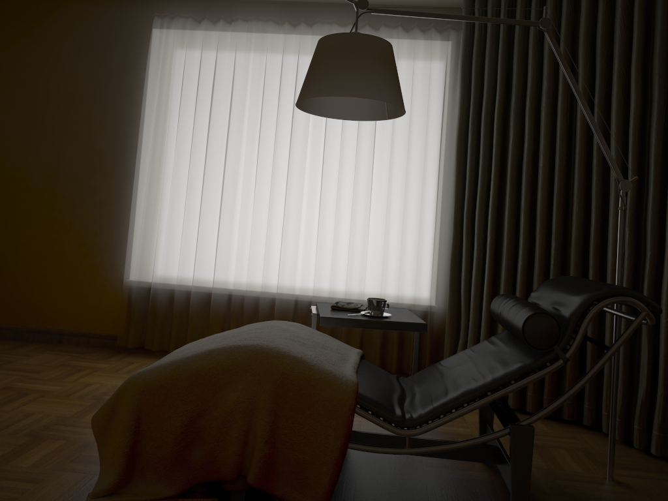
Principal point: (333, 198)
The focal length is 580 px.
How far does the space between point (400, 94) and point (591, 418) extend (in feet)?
6.42

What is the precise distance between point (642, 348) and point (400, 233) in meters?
1.52

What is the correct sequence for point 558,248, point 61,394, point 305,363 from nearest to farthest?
point 305,363
point 61,394
point 558,248

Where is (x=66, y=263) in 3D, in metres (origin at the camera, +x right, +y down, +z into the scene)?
(-1.86, 0.45, 4.00)

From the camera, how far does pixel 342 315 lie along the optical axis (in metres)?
2.71

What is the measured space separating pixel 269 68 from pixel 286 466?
267cm

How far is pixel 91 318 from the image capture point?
13.0 ft

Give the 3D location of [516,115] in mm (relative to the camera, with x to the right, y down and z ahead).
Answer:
(1051, -476, 3311)

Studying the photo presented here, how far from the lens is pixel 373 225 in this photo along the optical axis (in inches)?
148

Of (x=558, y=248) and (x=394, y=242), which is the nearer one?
(x=558, y=248)

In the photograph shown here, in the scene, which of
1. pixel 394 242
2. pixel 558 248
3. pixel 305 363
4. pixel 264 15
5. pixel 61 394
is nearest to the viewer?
pixel 305 363

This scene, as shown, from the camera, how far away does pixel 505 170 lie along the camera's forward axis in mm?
3402

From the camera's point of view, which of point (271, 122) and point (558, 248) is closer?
point (558, 248)

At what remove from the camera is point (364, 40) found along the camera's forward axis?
2216 mm

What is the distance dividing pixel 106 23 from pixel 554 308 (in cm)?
355

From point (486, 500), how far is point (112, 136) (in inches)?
128

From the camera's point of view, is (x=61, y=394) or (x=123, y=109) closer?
(x=61, y=394)

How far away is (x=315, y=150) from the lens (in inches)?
150

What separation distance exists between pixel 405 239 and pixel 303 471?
2030 millimetres

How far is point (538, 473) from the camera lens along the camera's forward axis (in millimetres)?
2312

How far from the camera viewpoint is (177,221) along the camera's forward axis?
3.88m

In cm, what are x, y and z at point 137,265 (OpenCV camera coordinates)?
(-131, 44, 384)

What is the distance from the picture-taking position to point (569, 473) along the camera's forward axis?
2343mm
